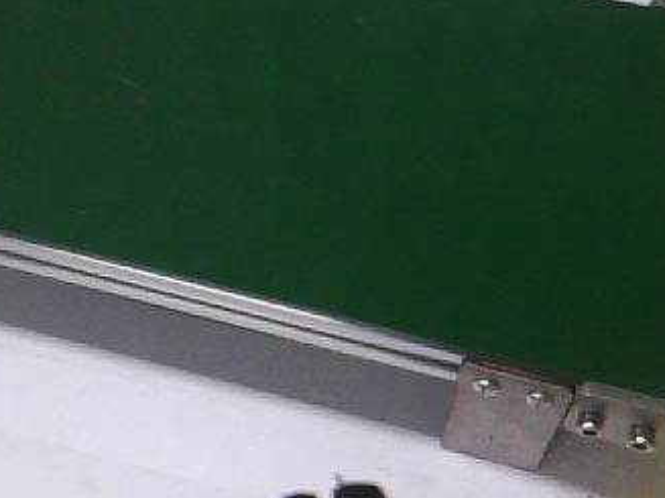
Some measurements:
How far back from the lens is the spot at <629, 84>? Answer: 34.4 centimetres
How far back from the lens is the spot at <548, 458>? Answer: 34.6 centimetres
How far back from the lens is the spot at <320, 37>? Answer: 35.3 centimetres
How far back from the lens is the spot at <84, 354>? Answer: 36.7 centimetres
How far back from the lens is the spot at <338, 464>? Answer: 34.5 centimetres
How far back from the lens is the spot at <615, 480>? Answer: 34.3 centimetres
